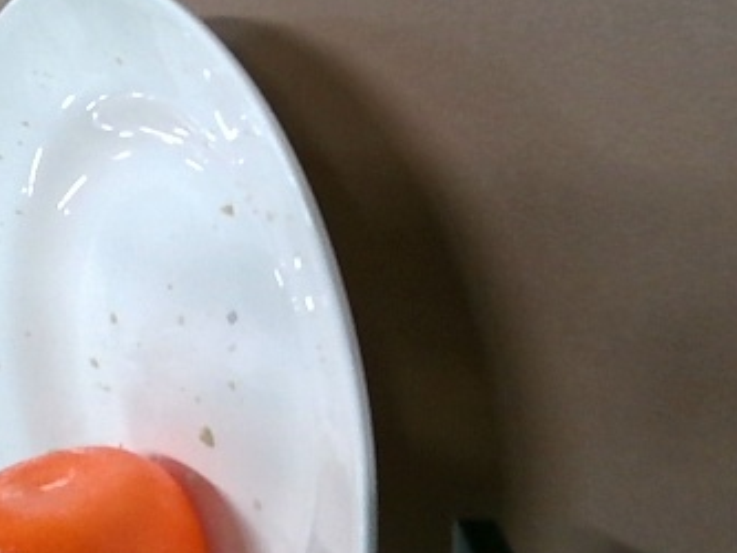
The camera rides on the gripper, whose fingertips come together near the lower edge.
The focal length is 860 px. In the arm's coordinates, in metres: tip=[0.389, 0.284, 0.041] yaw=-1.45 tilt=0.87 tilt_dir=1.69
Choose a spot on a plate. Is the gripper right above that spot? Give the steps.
Plate: pixel (127, 273)
Going straight down, the gripper lands at: (332, 500)
Error right in the image ≈ -0.100 m
Error up in the image ≈ 0.035 m
Image right, in the arm's axes = (cos(yaw), sin(yaw)) = (cos(-1.45), sin(-1.45)) = (0.121, -0.993)
Image up, in the arm's axes = (-sin(yaw), cos(yaw)) = (0.993, 0.121)
Move = error right × image right + error up × image up = -0.100 × (0.121, -0.993) + 0.035 × (0.993, 0.121) = (0.023, 0.104) m
New position = tip + move = (0.389, 0.284) + (0.023, 0.104) = (0.412, 0.388) m
Length of the move = √(0.023² + 0.104²) = 0.107 m
Lined up (within 0.02 m)? 0.107 ≥ 0.02, so no
